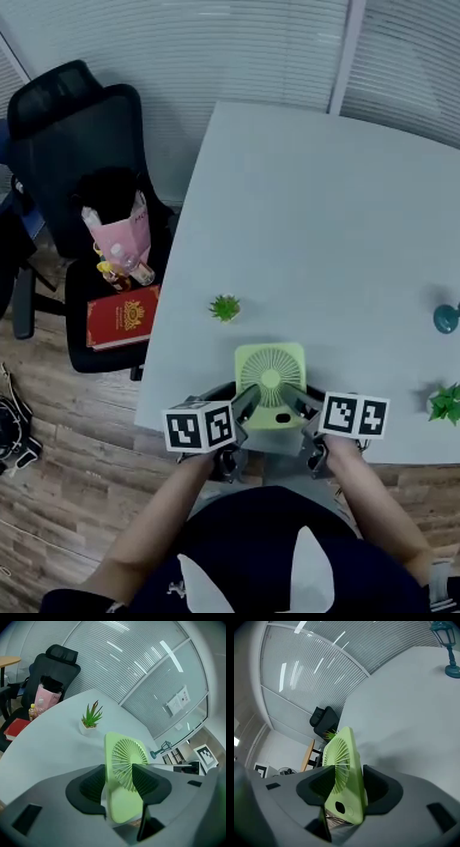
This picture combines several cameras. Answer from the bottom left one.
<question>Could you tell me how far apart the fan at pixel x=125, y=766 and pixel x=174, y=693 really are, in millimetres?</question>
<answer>roughly 1265 millimetres</answer>
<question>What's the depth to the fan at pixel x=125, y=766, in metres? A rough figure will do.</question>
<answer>roughly 0.10 metres</answer>
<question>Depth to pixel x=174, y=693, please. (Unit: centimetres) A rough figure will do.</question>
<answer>roughly 68 centimetres</answer>
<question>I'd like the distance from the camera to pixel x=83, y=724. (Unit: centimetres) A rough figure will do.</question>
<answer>roughly 21 centimetres</answer>
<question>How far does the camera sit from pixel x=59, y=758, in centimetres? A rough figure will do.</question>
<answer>roughly 15 centimetres</answer>
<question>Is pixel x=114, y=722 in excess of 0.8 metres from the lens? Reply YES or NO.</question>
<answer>NO</answer>
